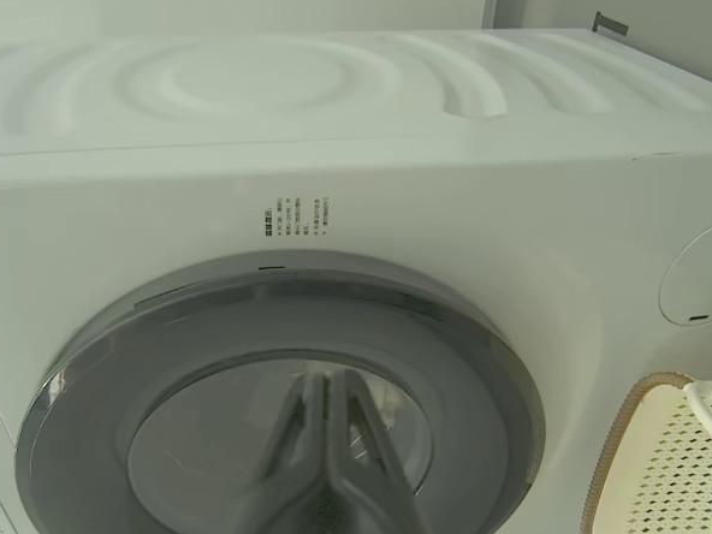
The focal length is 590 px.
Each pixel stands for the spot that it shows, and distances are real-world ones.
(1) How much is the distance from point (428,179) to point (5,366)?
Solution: 0.346 m
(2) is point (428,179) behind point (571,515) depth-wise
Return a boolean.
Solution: false
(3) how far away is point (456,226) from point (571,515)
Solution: 0.432 m
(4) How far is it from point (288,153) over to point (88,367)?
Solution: 0.205 m
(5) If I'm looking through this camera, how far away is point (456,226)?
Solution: 0.431 m
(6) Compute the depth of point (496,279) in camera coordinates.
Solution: 0.463 m
